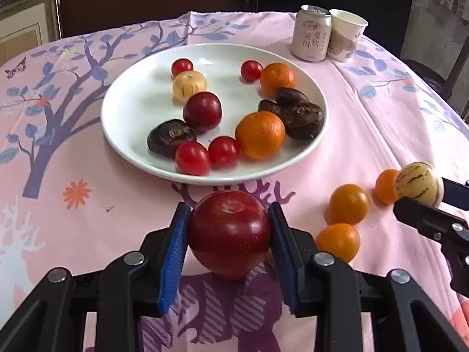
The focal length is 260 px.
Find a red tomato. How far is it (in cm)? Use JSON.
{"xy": [192, 160], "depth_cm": 21.9}
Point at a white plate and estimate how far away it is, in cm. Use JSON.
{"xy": [138, 101], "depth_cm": 30.8}
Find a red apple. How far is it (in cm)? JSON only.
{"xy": [227, 227], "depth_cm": 10.5}
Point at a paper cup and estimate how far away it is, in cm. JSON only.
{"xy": [347, 25], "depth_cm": 37.0}
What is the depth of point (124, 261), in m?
0.074
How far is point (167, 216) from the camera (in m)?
0.212
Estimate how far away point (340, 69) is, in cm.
40.5
